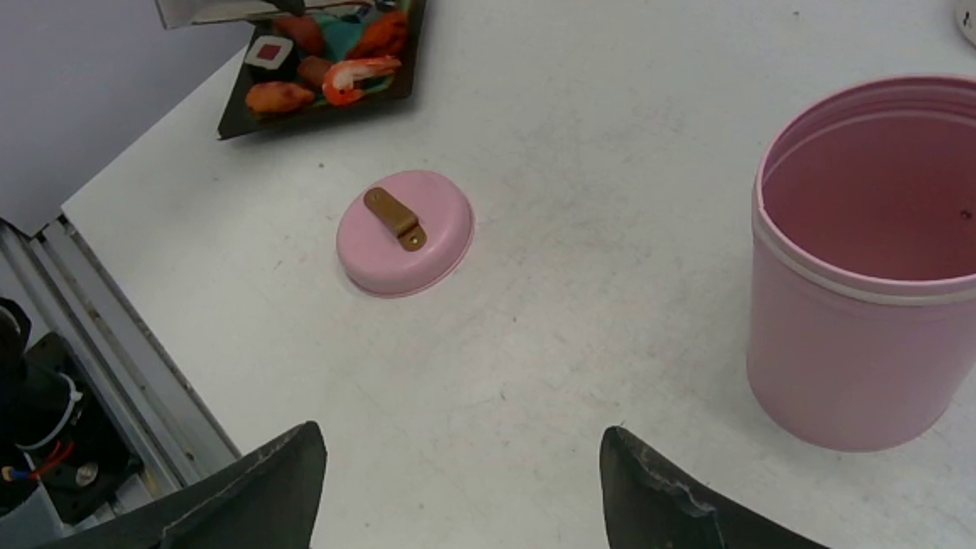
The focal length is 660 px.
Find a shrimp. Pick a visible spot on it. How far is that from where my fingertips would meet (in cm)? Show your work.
Where the fingertips would meet: at (460, 441), depth ≈ 14.9 cm
Shrimp: at (340, 83), depth ≈ 59.2 cm
Ahead = object depth - fingertip depth = 59.2 - 14.9 = 44.3 cm
Right of the fingertips ≈ -12.7 cm
Down from the fingertips ≈ -27.3 cm
Total distance = √(ahead² + right² + down²) = √(44.3² + (-12.7)² + (-27.3)²) = 53.6 cm
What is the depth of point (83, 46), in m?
0.685
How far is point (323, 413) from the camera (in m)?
0.470
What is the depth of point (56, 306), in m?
0.632
